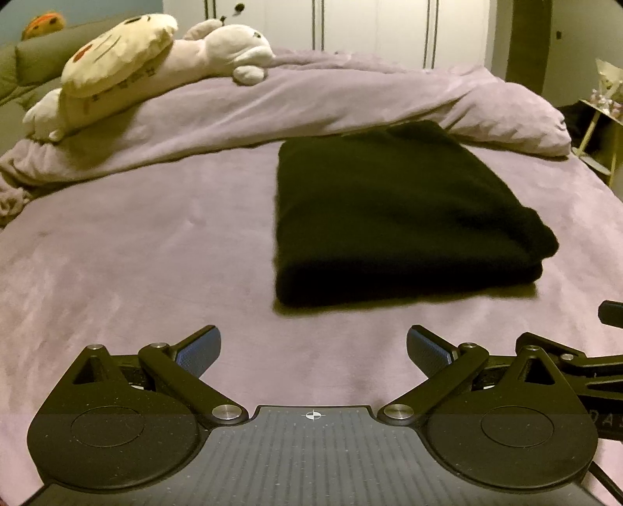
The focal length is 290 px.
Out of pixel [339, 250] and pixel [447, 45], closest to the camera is pixel [339, 250].
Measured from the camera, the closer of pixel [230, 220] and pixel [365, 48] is pixel [230, 220].
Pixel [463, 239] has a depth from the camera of 247 millimetres.
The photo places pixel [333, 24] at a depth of 1521 millimetres.
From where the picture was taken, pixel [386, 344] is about 224 millimetres away.
